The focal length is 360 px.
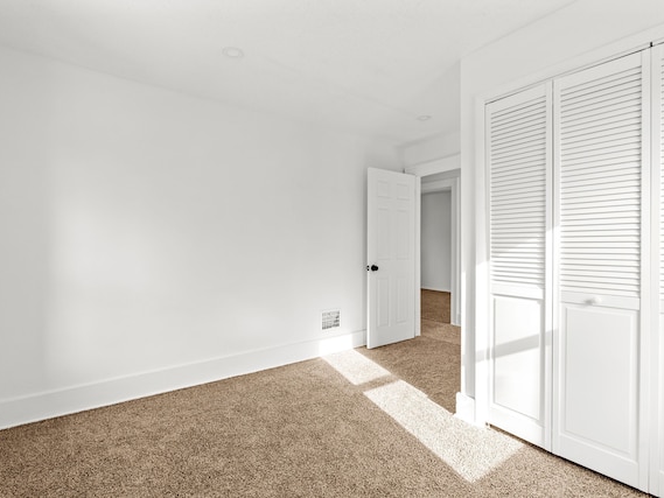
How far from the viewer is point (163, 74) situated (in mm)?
2681

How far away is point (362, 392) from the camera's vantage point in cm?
293

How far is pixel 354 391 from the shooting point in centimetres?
295

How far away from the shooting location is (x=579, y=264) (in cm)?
195

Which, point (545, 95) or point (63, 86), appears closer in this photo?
point (545, 95)

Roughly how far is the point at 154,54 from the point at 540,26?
2.42 metres

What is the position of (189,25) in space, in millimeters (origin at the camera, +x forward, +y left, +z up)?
(2100, 847, 1330)

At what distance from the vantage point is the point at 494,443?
2.18 meters

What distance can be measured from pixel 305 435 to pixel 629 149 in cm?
236

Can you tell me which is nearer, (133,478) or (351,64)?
(133,478)

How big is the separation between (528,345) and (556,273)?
0.47 metres

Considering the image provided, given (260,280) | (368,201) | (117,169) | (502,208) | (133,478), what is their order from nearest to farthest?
(133,478) < (502,208) < (117,169) < (260,280) < (368,201)

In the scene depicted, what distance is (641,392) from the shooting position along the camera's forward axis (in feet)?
5.71

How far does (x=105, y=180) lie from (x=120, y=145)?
30cm

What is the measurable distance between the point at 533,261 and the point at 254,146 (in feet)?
8.36

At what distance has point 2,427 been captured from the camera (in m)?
2.26

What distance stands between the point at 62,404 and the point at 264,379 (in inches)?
58.4

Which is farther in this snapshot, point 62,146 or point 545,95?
point 62,146

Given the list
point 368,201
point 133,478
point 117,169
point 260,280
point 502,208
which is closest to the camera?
point 133,478

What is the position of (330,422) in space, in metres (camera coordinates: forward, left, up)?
(2.42, 0.01, -1.18)

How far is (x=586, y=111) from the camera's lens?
191cm

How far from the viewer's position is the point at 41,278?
95.0 inches

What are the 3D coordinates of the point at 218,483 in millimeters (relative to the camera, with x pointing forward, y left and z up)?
(1789, 573, -1184)
